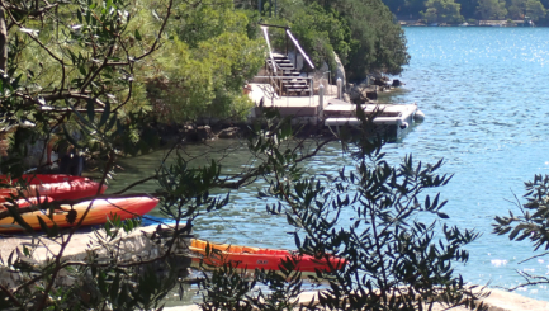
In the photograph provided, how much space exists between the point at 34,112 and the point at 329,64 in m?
33.9

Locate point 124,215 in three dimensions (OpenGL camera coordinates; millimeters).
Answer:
(-2179, -870, -11597)

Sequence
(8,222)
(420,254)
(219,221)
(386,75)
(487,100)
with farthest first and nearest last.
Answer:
(386,75), (487,100), (219,221), (8,222), (420,254)

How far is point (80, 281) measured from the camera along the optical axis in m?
2.34

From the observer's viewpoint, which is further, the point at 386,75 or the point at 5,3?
the point at 386,75

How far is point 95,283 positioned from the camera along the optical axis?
6.57 ft

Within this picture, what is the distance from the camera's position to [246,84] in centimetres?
2503

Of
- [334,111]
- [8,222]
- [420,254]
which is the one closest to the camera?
[420,254]

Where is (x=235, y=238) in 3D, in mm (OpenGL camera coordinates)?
(-685, -1442, -13793)

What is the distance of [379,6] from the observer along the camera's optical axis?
162 ft

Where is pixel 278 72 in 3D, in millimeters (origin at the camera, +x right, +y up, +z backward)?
(152, 3218, -30649)

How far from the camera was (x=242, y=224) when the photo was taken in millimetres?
14781

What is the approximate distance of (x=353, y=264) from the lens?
2.41 meters

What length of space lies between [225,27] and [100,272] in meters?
21.9

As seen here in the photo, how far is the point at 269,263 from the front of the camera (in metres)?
10.6

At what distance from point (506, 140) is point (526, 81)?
25.2 meters

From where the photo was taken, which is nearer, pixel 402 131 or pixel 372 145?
pixel 372 145

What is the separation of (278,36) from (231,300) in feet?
107

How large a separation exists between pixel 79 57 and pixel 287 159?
695 mm

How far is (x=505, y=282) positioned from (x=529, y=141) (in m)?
15.4

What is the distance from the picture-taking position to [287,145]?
8.69ft

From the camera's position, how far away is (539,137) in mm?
27190
